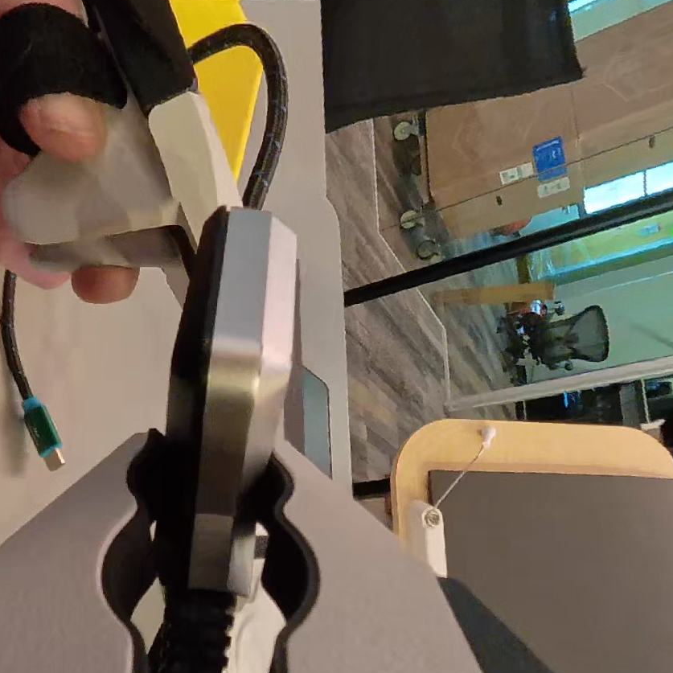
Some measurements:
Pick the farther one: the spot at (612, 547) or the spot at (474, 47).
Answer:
spot at (474, 47)
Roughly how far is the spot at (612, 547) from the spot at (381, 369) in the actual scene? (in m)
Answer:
2.91
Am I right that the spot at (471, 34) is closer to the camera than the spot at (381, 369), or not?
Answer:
yes
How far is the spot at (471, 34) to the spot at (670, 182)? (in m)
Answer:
3.93
